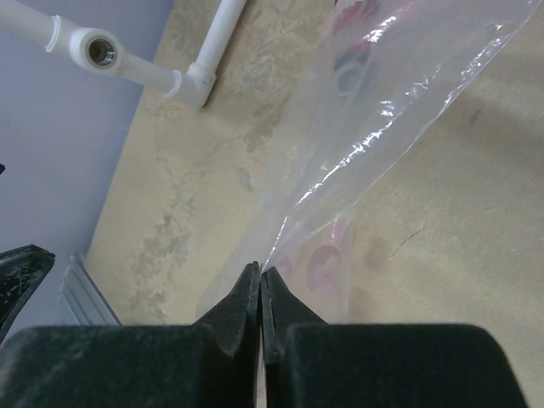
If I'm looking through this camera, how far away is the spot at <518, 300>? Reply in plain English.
219 mm.
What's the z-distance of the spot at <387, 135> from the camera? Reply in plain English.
285 mm.
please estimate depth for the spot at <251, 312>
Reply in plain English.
I'd say 92 mm.
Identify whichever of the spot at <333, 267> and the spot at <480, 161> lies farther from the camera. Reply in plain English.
The spot at <333, 267>, it's more distant.
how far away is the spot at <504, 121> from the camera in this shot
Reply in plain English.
Its depth is about 240 mm.
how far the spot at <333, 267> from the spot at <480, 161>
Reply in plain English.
131 mm or so.
